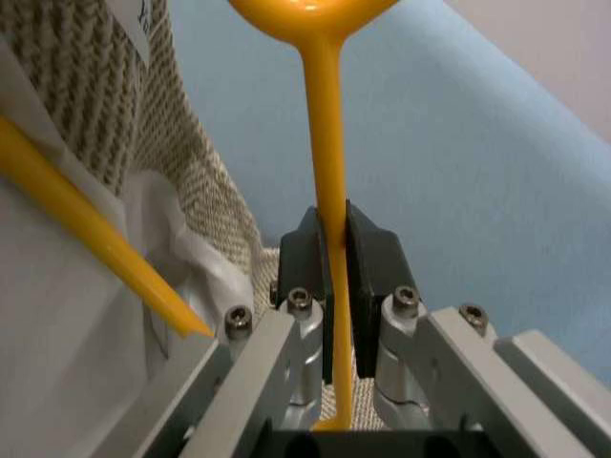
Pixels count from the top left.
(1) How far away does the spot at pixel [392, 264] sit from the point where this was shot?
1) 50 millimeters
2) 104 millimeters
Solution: 2
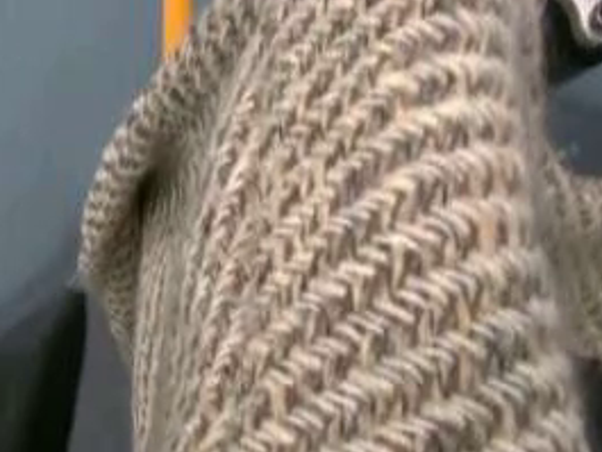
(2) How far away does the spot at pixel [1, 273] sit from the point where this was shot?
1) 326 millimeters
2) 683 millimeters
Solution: 2
